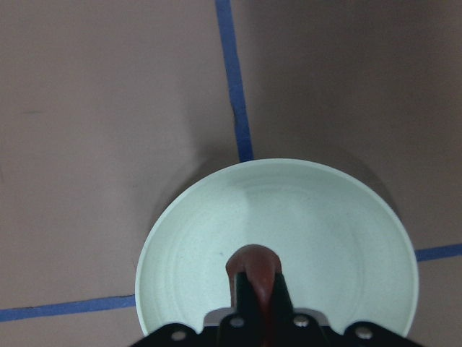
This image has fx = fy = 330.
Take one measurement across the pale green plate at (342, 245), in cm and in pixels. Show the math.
Physical size ≈ 18.2 cm
Edge pixels: (144, 246), (411, 246)
Apparent size = 411 - 144 = 267 px
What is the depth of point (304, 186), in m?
0.236
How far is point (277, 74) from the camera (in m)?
0.229
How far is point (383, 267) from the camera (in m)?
0.246
